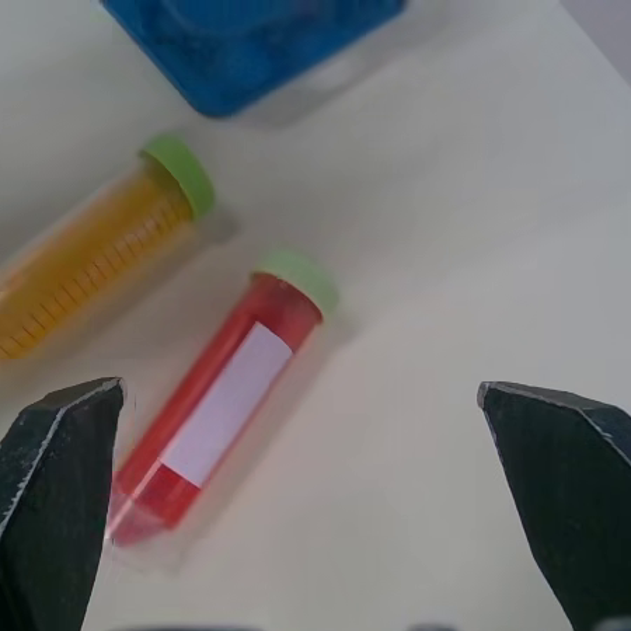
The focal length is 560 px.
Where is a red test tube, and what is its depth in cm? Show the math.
Location: (289, 297)
Endpoints: (113, 540), (313, 263)
Size in the image = √((313 − 113)² + (540 − 263)²) = 342 px
Real size ≈ 12.1 cm
Depth = focal length × real size ÷ size in the image = 560 × 12.1 ÷ 342 = 19.8 cm
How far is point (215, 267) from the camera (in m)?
0.226
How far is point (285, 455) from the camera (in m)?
0.212
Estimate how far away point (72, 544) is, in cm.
7.2
